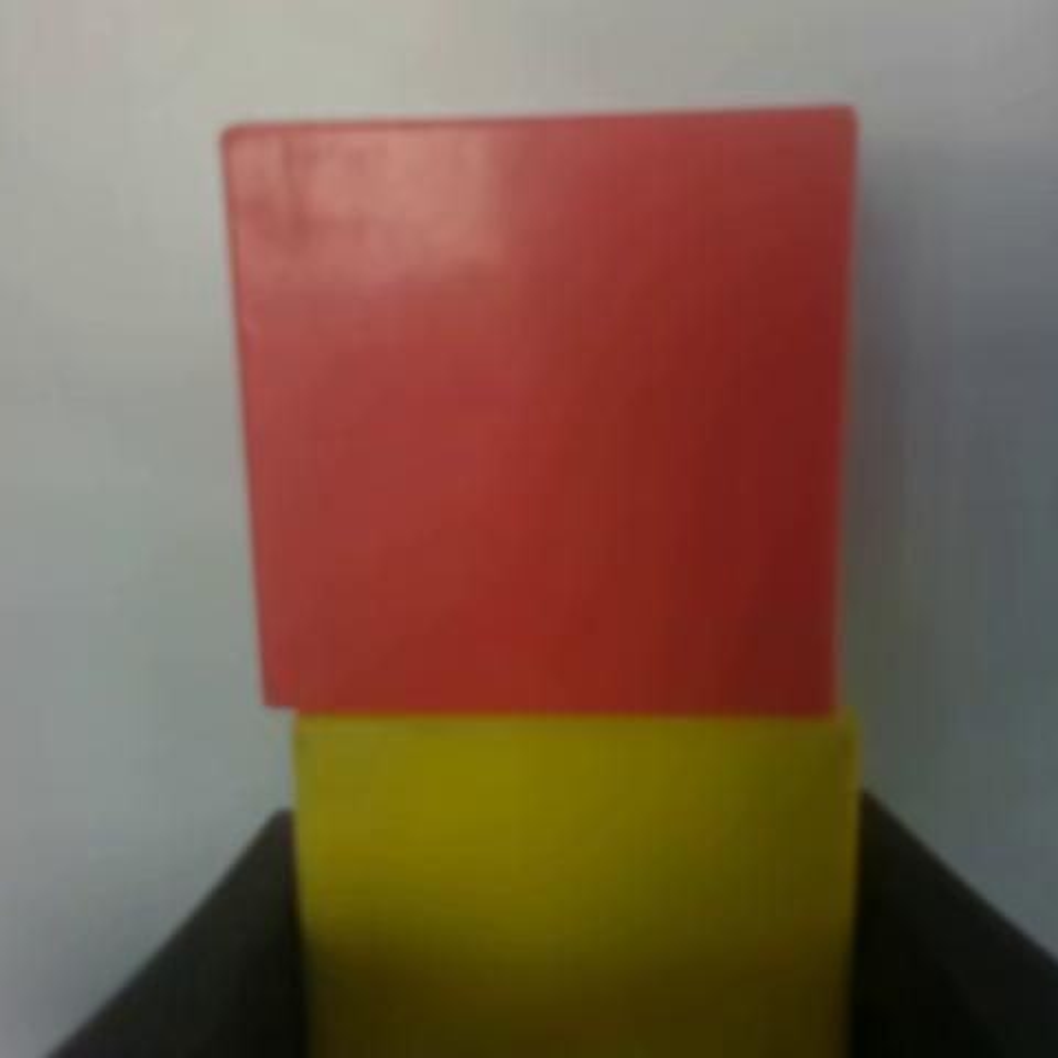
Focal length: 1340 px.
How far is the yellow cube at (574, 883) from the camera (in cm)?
9.6
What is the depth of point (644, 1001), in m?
0.098
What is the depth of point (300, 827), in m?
0.097
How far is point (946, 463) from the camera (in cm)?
13.2
